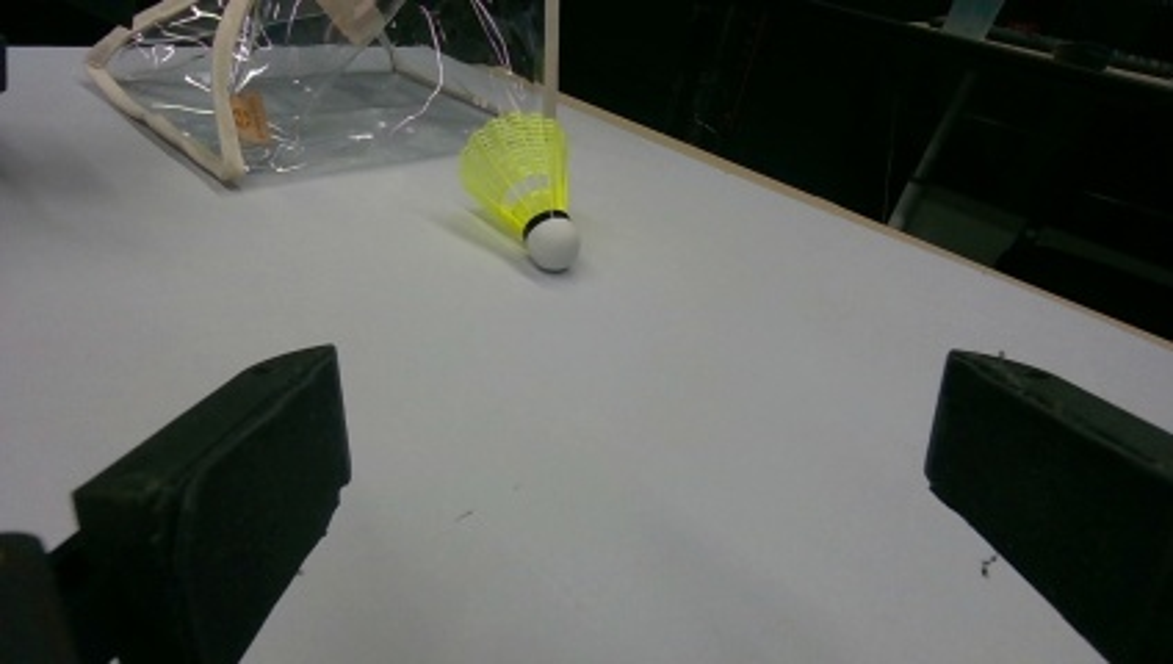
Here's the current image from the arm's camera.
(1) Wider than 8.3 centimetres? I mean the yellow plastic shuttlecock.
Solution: no
